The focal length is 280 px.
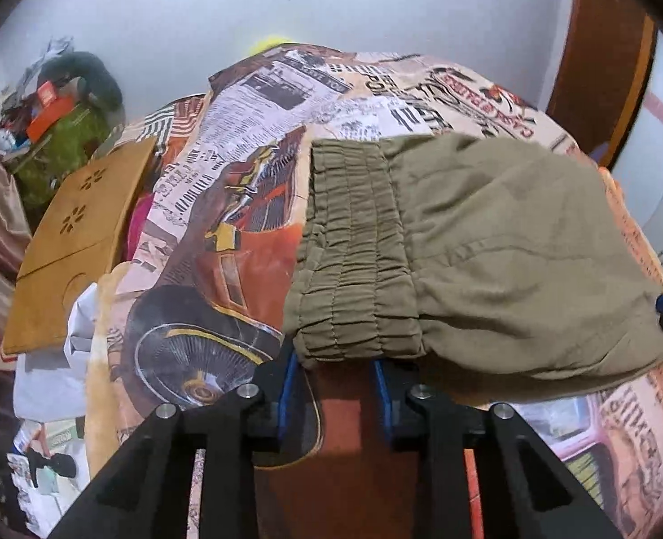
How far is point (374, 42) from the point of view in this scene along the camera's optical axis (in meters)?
1.116

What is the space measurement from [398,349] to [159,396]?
148 millimetres

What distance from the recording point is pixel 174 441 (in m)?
0.054

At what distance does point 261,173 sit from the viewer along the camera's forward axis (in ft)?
1.076

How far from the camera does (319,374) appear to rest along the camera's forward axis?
15.5 centimetres

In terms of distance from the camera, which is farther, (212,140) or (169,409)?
(212,140)

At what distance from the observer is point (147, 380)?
0.138m

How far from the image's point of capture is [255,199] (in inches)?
11.48

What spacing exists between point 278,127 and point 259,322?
37.3cm

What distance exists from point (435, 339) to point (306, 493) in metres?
0.102

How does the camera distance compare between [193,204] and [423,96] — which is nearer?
[193,204]

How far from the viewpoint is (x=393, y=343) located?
0.098 m

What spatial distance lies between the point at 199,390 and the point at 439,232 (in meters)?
0.169

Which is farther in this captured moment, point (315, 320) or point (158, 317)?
point (158, 317)

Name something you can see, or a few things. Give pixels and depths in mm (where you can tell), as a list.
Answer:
- newspaper-print bedspread (243,205): 283 mm
- wooden board (77,241)
- brown headboard (603,70)

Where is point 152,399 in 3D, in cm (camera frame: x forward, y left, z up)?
(13.2, 11.3, -8.1)

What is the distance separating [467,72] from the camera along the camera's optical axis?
484 millimetres

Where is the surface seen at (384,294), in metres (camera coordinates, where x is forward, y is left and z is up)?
(0.107, -0.021, -0.010)
